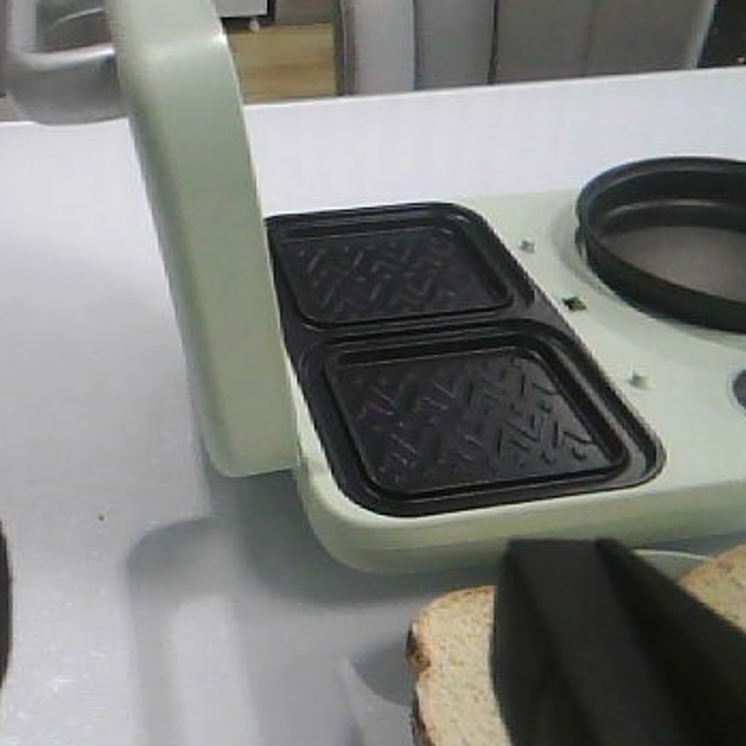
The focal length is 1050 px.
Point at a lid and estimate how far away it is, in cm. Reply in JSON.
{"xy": [180, 86], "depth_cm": 29.1}
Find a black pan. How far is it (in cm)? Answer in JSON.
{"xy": [717, 242], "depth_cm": 58.2}
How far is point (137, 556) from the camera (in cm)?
46.2
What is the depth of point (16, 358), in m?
0.586
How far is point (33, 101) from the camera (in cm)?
33.8
